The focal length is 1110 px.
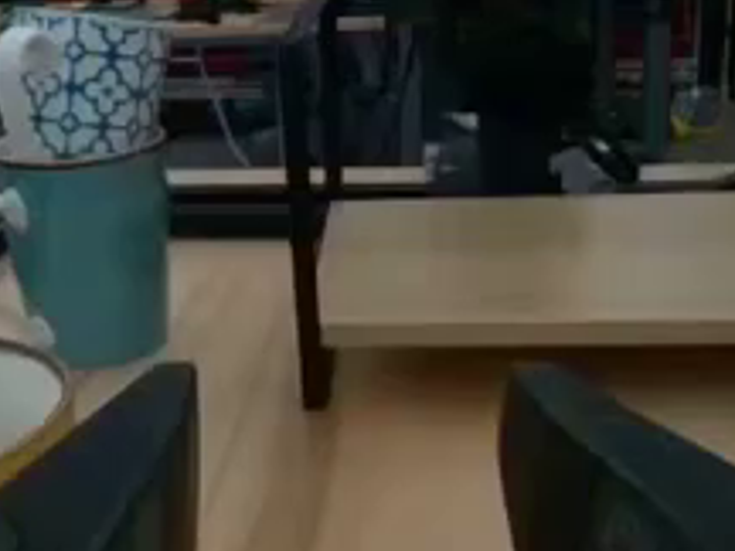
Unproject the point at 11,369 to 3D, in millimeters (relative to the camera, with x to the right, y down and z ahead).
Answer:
(-105, 28, 318)

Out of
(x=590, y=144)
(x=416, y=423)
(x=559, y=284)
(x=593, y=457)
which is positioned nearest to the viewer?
(x=593, y=457)

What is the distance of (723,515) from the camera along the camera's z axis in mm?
77

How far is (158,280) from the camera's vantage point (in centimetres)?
57.8

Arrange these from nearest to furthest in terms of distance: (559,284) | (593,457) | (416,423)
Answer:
(593,457) → (416,423) → (559,284)

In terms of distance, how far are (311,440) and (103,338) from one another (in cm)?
13.5

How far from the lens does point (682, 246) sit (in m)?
0.609

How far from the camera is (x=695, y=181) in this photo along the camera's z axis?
0.764 metres

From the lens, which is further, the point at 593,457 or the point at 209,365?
the point at 209,365

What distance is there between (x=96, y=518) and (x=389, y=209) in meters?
0.617

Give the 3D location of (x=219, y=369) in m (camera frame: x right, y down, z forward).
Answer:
(-0.079, 0.049, 0.579)

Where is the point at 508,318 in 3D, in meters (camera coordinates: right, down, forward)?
(0.065, 0.019, 0.525)

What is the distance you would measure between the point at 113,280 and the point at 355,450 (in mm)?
158

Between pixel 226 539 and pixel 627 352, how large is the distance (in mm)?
245

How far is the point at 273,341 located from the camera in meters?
0.611

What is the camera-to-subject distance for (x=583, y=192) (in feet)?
2.441

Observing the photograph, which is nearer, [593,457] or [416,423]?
[593,457]

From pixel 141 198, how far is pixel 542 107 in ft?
0.924

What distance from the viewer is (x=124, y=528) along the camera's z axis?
0.231 feet

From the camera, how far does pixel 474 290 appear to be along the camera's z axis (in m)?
0.558

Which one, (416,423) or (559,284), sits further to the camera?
(559,284)

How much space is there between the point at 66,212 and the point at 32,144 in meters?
0.038

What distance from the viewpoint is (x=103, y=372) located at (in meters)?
0.574
